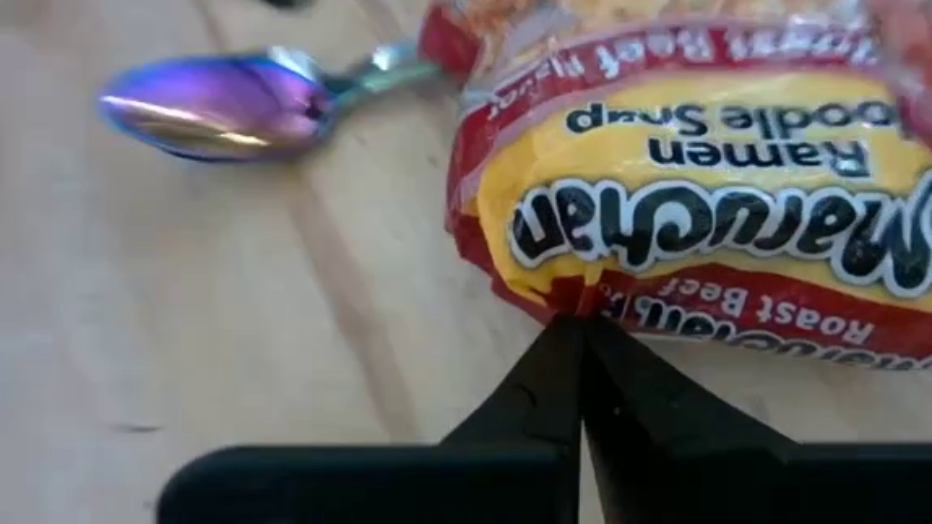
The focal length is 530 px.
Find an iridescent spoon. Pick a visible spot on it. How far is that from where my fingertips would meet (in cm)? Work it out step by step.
Where the fingertips would meet: pixel (572, 330), depth ≈ 11.0 cm
Iridescent spoon: pixel (220, 103), depth ≈ 14.3 cm
Forward = object depth - fingertip depth = 14.3 - 11.0 = 3.3 cm
Right of the fingertips ≈ -9.3 cm
Down from the fingertips ≈ -5.6 cm
Straight-line distance = sqrt(forward^2 + right^2 + down^2) = sqrt(3.3^2 + (-9.3)^2 + (-5.6)^2) = 11.3 cm
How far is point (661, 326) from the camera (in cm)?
10.7
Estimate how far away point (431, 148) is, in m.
0.156
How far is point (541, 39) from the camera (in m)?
0.115
